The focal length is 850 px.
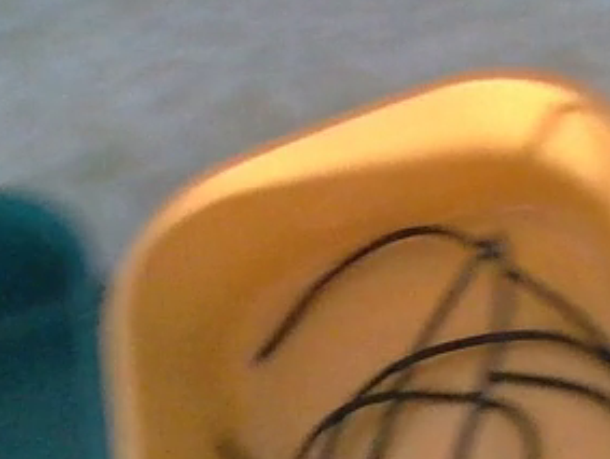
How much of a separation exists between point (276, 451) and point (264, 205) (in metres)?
0.083

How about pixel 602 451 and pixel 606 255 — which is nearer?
pixel 602 451

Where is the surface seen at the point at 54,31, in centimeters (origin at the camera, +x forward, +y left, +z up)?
(43.5, 12.2, 9.7)

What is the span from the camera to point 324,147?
0.269m

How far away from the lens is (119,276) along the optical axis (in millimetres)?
263

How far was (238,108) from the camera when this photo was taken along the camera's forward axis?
1.218 ft

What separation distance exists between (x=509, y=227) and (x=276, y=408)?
0.336 ft

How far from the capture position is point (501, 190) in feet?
0.946

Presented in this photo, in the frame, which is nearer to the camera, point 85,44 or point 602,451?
point 602,451

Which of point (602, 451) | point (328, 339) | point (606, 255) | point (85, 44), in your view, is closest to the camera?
point (602, 451)

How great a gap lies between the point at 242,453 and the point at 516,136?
140mm

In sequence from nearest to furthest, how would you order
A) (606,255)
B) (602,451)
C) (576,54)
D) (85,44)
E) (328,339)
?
(602,451) → (606,255) → (328,339) → (576,54) → (85,44)

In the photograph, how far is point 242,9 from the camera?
399mm

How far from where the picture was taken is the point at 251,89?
1.228 feet

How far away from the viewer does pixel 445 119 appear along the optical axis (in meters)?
0.265

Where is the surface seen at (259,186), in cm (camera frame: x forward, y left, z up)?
(27.4, 1.4, 1.4)

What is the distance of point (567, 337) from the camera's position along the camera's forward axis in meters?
0.267

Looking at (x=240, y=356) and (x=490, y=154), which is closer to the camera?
(x=490, y=154)

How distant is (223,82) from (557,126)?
17.2 centimetres

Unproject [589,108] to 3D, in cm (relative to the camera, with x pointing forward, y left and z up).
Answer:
(23.9, -8.2, 3.5)

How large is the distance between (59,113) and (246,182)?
169 mm

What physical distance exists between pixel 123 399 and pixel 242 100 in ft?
0.549

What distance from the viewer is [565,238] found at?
284 mm
